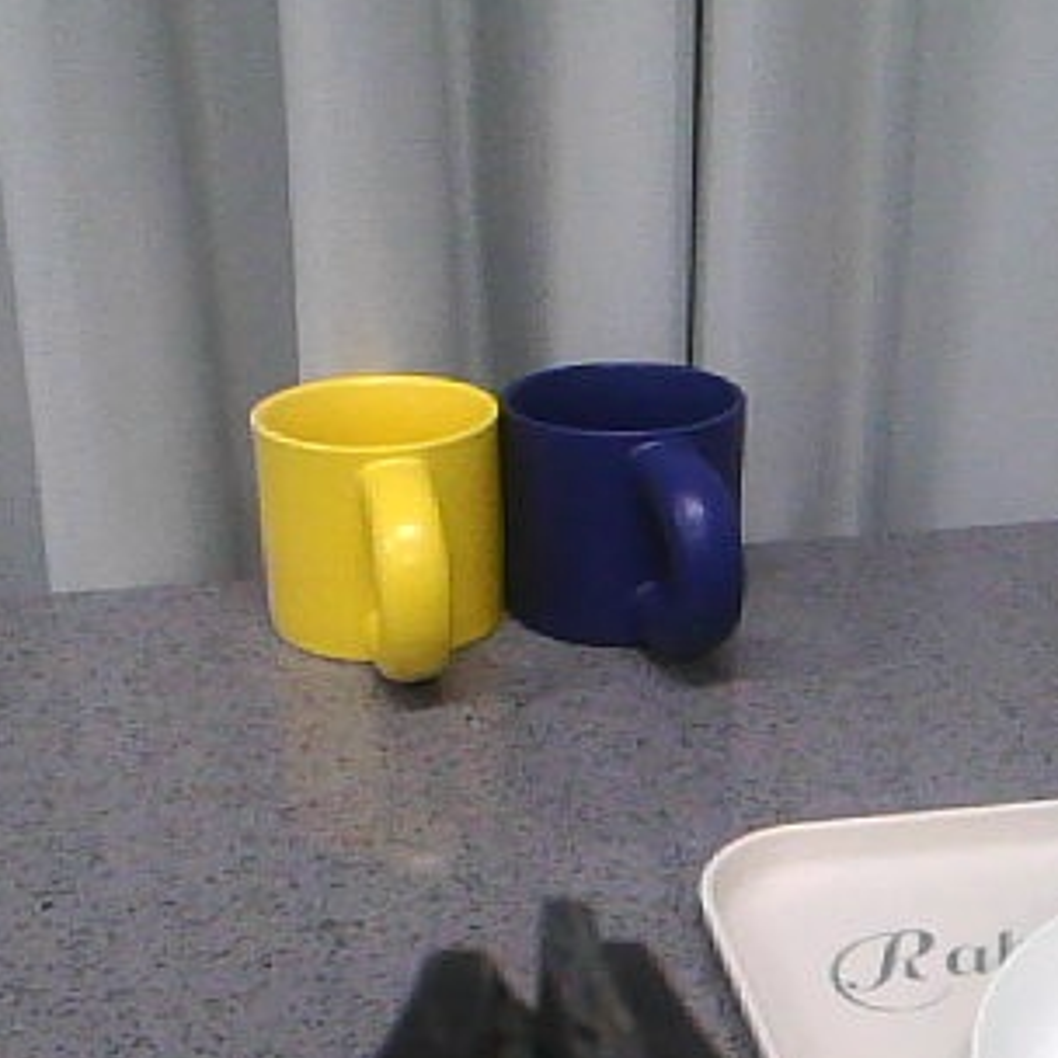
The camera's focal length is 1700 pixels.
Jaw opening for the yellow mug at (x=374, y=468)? 84 mm.
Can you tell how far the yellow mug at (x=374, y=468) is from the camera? 566 mm.
